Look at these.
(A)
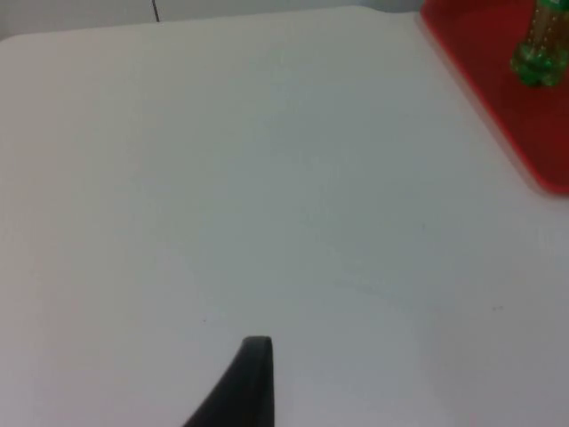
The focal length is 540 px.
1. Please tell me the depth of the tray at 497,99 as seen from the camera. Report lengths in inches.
23.5
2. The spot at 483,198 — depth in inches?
20.0
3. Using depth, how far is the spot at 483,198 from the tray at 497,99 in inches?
5.9
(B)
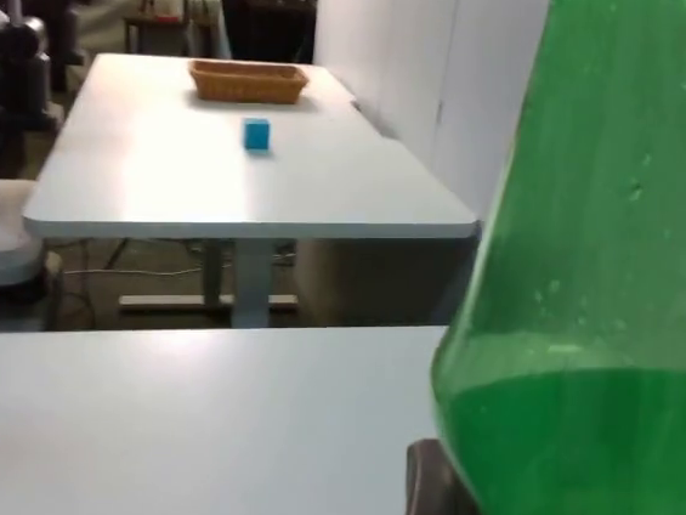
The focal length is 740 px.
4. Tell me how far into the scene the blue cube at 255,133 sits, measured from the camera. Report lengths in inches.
60.4
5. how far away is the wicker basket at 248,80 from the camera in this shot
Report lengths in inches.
75.9
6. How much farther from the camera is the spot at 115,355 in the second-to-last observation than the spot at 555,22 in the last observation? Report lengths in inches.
13.0
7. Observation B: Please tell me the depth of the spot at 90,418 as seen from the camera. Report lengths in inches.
25.4
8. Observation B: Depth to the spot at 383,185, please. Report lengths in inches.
54.4
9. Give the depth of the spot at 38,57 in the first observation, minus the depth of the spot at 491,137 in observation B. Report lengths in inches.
-20.7
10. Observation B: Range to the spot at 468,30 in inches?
51.1
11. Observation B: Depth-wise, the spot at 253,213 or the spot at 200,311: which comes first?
spot at 253,213
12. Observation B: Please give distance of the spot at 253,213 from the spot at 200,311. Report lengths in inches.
43.4
